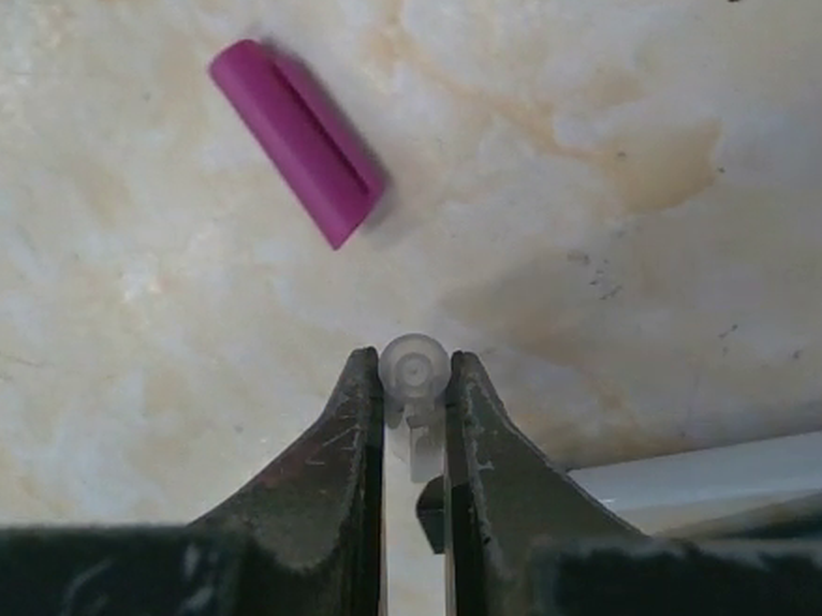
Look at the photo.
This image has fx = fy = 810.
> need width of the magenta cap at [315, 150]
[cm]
~1.5 cm
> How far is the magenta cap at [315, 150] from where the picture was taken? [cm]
~15.2 cm
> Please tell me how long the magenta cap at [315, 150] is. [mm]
~40 mm
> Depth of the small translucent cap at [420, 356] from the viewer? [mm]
~159 mm
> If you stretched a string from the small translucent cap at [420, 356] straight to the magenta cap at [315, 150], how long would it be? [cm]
~4.4 cm
